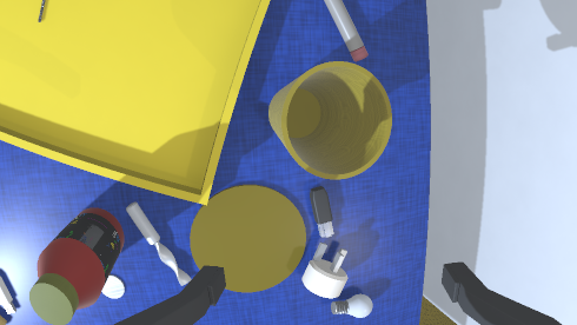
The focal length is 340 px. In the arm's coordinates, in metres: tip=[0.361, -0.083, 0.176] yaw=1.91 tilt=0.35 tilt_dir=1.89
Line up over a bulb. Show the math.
Bulb: pixel (353, 306)
Going straight down, the gripper lands at: (275, 198)
Error right in the image ≈ 0.068 m
Error up in the image ≈ -0.118 m
Image right, in the arm's axes = (cos(yaw), sin(yaw)) = (cos(1.91), sin(1.91)) = (-0.333, 0.943)
Image up, in the arm's axes = (-sin(yaw), cos(yaw)) = (-0.943, -0.333)
Move = error right × image right + error up × image up = 0.068 × (-0.333, 0.943) + (-0.118) × (-0.943, -0.333) = (0.089, 0.103) m
Goal = tip + move = (0.361, -0.083) + (0.089, 0.103) = (0.450, 0.020) m
Length of the move = √(0.089² + 0.103²) = 0.136 m
Already lined up (within 0.02 m)? 0.136 ≥ 0.02, so no
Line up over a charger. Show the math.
Charger: pixel (325, 273)
Going straight down, the gripper lands at: (275, 198)
Error right in the image ≈ 0.034 m
Error up in the image ≈ -0.064 m
Image right, in the arm's axes = (cos(yaw), sin(yaw)) = (cos(1.91), sin(1.91)) = (-0.333, 0.943)
Image up, in the arm's axes = (-sin(yaw), cos(yaw)) = (-0.943, -0.333)
Move = error right × image right + error up × image up = 0.034 × (-0.333, 0.943) + (-0.064) × (-0.943, -0.333) = (0.049, 0.053) m
Goal = tip + move = (0.361, -0.083) + (0.049, 0.053) = (0.410, -0.030) m
Length of the move = √(0.049² + 0.053²) = 0.072 m
Already lined up (within 0.02 m)? 0.072 ≥ 0.02, so no
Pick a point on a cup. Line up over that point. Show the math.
Cup: pixel (333, 119)
Going straight down, the gripper lands at: (275, 198)
Error right in the image ≈ 0.045 m
Error up in the image ≈ 0.067 m
Image right, in the arm's axes = (cos(yaw), sin(yaw)) = (cos(1.91), sin(1.91)) = (-0.333, 0.943)
Image up, in the arm's axes = (-sin(yaw), cos(yaw)) = (-0.943, -0.333)
Move = error right × image right + error up × image up = 0.045 × (-0.333, 0.943) + 0.067 × (-0.943, -0.333) = (-0.078, 0.020) m
Goal = tip + move = (0.361, -0.083) + (-0.078, 0.020) = (0.283, -0.063) m
Length of the move = √((-0.078)² + 0.020²) = 0.081 m
Already lined up (within 0.02 m)? 0.081 ≥ 0.02, so no
